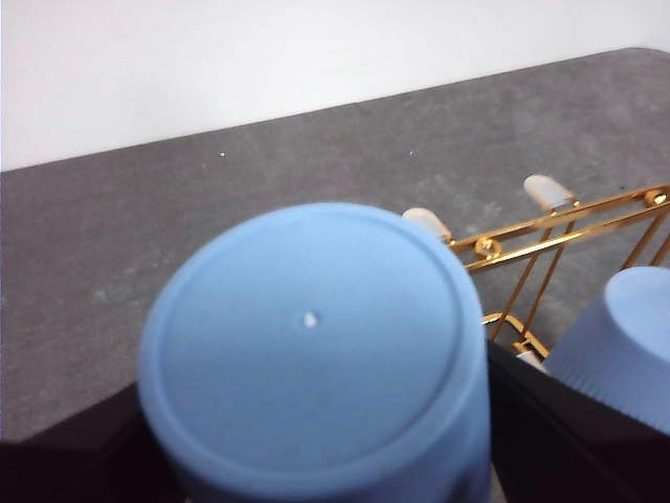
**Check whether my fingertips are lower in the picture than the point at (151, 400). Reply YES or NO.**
NO

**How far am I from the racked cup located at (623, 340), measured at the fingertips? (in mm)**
145 millimetres

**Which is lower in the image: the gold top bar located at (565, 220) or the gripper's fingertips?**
the gripper's fingertips

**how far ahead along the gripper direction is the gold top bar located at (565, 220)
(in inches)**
4.7 inches

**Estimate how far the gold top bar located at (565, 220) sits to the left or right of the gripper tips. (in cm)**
11.3 centimetres to the right

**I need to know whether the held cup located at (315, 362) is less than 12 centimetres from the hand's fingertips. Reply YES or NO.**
YES

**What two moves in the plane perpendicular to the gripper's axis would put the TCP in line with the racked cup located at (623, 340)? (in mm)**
123 millimetres to the right / 38 millimetres down

